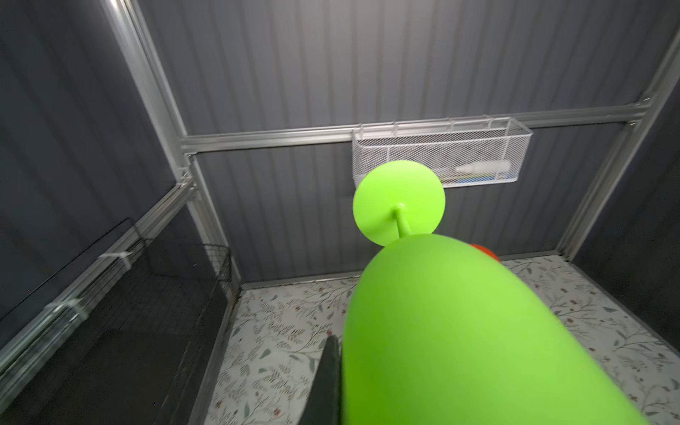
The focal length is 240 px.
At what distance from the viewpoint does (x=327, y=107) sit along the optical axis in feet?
1.888

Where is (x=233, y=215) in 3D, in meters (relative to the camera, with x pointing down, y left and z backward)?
(0.008, 0.317, -0.710)

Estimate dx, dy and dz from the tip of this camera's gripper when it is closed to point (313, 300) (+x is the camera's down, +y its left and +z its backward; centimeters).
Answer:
(20.7, 8.4, -65.9)

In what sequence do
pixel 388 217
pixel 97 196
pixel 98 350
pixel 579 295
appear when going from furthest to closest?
pixel 579 295 > pixel 97 196 > pixel 98 350 > pixel 388 217

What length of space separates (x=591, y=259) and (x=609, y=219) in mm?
143

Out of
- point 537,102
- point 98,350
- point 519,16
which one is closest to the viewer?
point 98,350

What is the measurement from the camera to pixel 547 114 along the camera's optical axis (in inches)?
24.10

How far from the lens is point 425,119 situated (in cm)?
60.3

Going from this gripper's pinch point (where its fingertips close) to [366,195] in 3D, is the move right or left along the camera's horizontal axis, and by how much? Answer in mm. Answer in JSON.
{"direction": "right", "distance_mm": 22}

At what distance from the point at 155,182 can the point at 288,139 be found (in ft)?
0.991

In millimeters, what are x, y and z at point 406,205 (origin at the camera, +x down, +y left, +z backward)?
(-5, -53, -191)

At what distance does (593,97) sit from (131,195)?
1.089 metres

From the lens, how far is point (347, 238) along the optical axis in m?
0.788

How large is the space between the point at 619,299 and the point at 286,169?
1.064m

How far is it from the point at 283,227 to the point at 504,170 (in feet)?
2.015

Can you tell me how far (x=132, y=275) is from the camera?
41.7 cm

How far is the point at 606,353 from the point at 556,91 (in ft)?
2.005

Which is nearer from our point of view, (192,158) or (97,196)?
(97,196)

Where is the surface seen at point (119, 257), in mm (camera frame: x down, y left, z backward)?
(67, 355, -383)

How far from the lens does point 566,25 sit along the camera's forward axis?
1.723 ft

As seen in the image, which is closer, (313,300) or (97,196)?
(97,196)

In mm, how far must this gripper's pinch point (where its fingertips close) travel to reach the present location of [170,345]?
388

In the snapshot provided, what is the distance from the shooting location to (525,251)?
2.901ft

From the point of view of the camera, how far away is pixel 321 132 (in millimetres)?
589

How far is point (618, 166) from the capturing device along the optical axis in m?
0.694

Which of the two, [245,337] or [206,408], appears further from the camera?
[245,337]

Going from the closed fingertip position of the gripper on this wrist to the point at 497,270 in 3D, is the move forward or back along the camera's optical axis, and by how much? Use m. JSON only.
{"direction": "back", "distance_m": 0.020}
